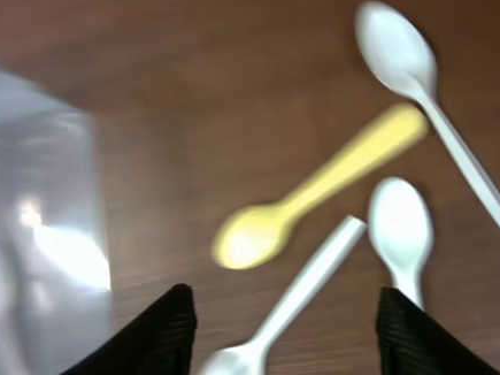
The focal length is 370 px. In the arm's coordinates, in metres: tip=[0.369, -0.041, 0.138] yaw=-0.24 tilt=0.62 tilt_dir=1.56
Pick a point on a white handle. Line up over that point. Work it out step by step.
White handle: at (330, 254)
Spot straight below the gripper: (322, 260)
Error right in the picture ≈ 0.005 m
Error up in the picture ≈ 0.004 m
Picture right, in the arm's axes = (cos(yaw), sin(yaw)) = (cos(-0.24), sin(-0.24)) = (0.971, -0.238)
Picture up, in the arm's axes = (-sin(yaw), cos(yaw)) = (0.238, 0.971)
Move = error right × picture right + error up × picture up = 0.005 × (0.971, -0.238) + 0.004 × (0.238, 0.971) = (0.006, 0.003) m
Target = tip + move = (0.369, -0.041) + (0.006, 0.003) = (0.375, -0.038) m
Length of the move = √(0.006² + 0.003²) = 0.007 m
Already lined up (within 0.02 m)? 0.007 < 0.02, so yes
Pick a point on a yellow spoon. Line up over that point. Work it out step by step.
Yellow spoon: at (254, 232)
Spot straight below the gripper: (322, 260)
Error right in the picture ≈ -0.042 m
Error up in the picture ≈ 0.017 m
Picture right, in the arm's axes = (cos(yaw), sin(yaw)) = (cos(-0.24), sin(-0.24)) = (0.971, -0.238)
Picture up, in the arm's axes = (-sin(yaw), cos(yaw)) = (0.238, 0.971)
Move = error right × picture right + error up × picture up = -0.042 × (0.971, -0.238) + 0.017 × (0.238, 0.971) = (-0.037, 0.027) m
Target = tip + move = (0.369, -0.041) + (-0.037, 0.027) = (0.332, -0.014) m
Length of the move = √((-0.037)² + 0.027²) = 0.046 m
Already lined up (within 0.02 m)? 0.046 ≥ 0.02, so no
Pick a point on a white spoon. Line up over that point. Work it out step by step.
White spoon: at (394, 47)
Spot straight below the gripper: (322, 260)
Error right in the picture ≈ 0.048 m
Error up in the picture ≈ 0.133 m
Picture right, in the arm's axes = (cos(yaw), sin(yaw)) = (cos(-0.24), sin(-0.24)) = (0.971, -0.238)
Picture up, in the arm's axes = (-sin(yaw), cos(yaw)) = (0.238, 0.971)
Move = error right × picture right + error up × picture up = 0.048 × (0.971, -0.238) + 0.133 × (0.238, 0.971) = (0.078, 0.118) m
Target = tip + move = (0.369, -0.041) + (0.078, 0.118) = (0.447, 0.077) m
Length of the move = √(0.078² + 0.118²) = 0.141 m
Already lined up (within 0.02 m)? 0.141 ≥ 0.02, so no
